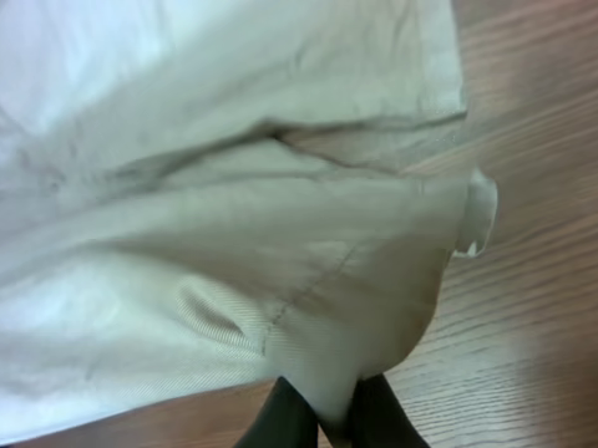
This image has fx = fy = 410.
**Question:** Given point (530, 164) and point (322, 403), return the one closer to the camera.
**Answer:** point (322, 403)

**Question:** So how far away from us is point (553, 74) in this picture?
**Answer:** 27.7 cm

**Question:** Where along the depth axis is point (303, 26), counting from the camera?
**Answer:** 31.3 cm

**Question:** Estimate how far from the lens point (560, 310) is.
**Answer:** 29.6 cm

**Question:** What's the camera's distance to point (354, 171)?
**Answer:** 32.8 cm

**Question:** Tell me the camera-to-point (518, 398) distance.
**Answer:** 31.5 cm

